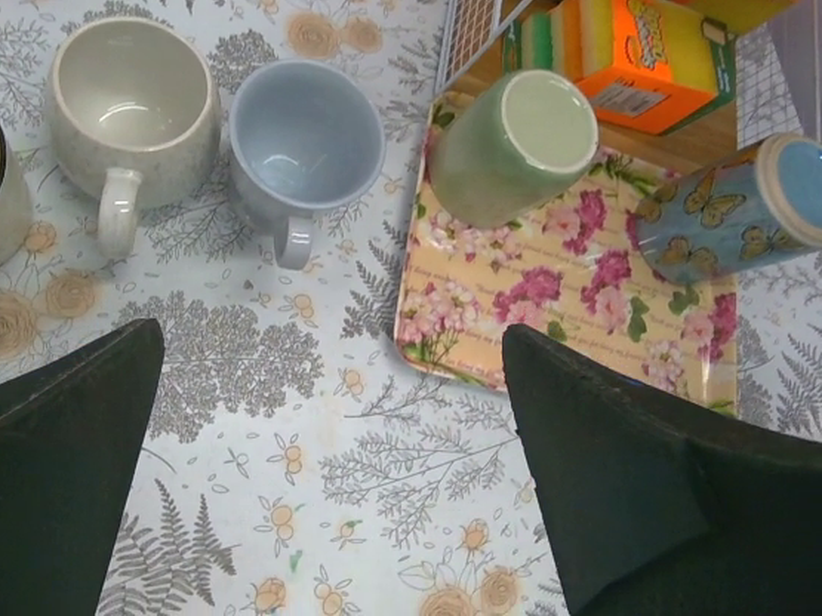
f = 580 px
(1) in the photo, does the green mug have to go down or up to get to the floral tray located at [563, 271]?
Solution: down
(2) Determine whether the gripper lies to the right or left of the green mug in image coordinates.
Solution: left
(3) For the gripper to line itself up with the floral tray located at [563, 271], does it need to move left or right?
Solution: right
